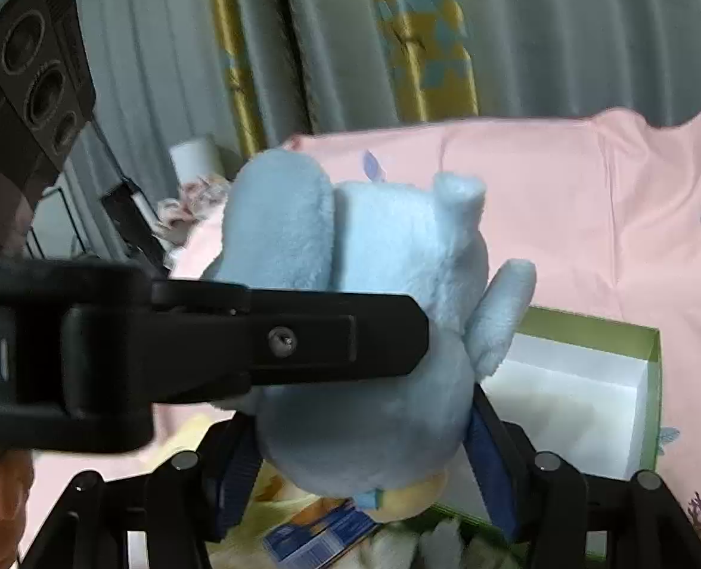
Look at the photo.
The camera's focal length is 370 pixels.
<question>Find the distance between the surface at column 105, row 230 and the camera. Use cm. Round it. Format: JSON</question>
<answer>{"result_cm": 186}</answer>
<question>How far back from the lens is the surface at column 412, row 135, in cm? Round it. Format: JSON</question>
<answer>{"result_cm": 54}</answer>
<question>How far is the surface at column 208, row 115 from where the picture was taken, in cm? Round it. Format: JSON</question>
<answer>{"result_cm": 118}</answer>
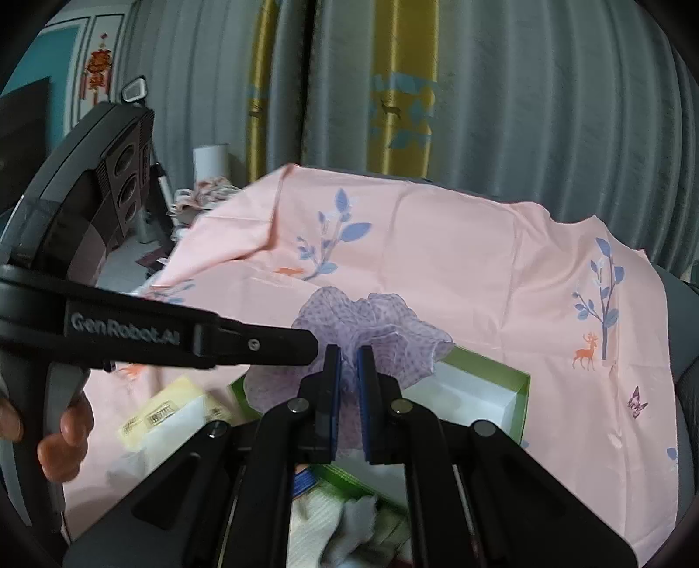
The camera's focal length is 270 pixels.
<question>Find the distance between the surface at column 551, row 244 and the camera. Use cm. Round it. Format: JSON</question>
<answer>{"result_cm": 40}</answer>
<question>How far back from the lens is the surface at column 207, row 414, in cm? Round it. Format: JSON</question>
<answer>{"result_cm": 22}</answer>
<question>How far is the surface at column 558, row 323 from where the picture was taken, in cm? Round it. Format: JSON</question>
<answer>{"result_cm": 38}</answer>
